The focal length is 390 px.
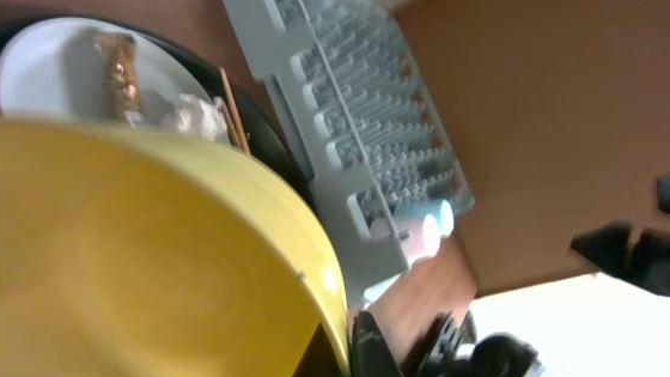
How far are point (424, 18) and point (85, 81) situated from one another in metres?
0.929

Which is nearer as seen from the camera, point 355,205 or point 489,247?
point 355,205

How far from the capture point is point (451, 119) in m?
1.019

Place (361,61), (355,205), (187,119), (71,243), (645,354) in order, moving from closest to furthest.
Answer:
(71,243)
(187,119)
(355,205)
(361,61)
(645,354)

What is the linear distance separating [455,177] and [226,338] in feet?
2.677

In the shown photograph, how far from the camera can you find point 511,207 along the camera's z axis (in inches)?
38.03

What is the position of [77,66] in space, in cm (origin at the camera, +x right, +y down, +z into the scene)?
(-19.6, -9.3, 30.4)

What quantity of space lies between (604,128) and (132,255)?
1.012m

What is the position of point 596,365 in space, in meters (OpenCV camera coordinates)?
(0.644, 0.436, 0.913)

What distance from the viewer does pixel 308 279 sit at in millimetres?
79

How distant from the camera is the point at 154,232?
13.0 centimetres

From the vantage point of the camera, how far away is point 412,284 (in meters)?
0.697

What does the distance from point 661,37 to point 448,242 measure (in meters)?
0.639

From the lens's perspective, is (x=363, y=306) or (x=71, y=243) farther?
(x=363, y=306)

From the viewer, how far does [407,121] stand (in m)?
0.786

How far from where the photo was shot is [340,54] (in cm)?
64.5

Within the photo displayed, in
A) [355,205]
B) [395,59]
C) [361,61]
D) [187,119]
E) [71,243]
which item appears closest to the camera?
[71,243]

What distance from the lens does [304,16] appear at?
483 mm

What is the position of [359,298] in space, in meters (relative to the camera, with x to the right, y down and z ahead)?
(0.031, 0.139, 0.486)

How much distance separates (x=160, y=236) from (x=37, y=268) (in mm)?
38

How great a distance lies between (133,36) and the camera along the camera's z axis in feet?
1.112

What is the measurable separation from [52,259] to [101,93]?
0.230 meters

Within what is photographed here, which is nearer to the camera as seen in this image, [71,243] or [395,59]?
[71,243]
